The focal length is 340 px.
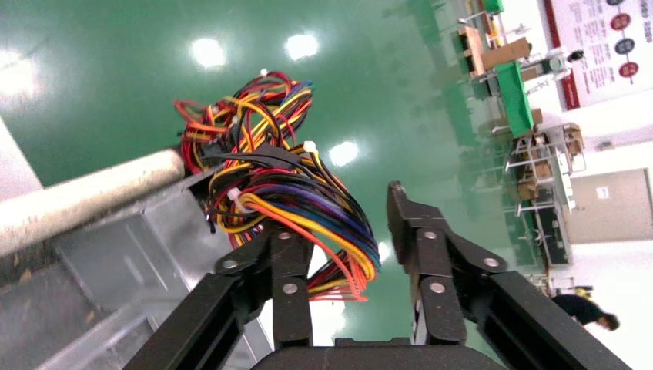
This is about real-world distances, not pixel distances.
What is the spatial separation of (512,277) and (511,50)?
5.583m

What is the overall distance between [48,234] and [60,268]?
0.198 ft

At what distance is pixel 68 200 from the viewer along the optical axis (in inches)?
8.15

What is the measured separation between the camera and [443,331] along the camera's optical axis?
3.12 inches

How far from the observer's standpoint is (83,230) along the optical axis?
0.218 metres

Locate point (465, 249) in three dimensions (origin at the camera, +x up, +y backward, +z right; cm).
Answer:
(-2.0, -11.1, 4.6)

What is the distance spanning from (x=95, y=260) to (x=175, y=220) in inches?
3.47

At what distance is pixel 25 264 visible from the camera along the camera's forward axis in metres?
0.231

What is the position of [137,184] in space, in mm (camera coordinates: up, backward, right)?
(3, -242, -138)

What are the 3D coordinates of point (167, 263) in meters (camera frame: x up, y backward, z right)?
(-0.042, -0.190, -0.092)

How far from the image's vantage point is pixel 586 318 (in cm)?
410.7

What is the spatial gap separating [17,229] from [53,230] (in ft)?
0.065

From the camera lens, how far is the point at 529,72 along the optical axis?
4970 mm

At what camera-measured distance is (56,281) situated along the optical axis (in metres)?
0.244

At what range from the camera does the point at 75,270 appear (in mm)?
247

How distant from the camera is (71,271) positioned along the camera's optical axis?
0.249m

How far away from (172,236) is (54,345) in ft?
0.482

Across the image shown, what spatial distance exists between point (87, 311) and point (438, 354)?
11.25 inches
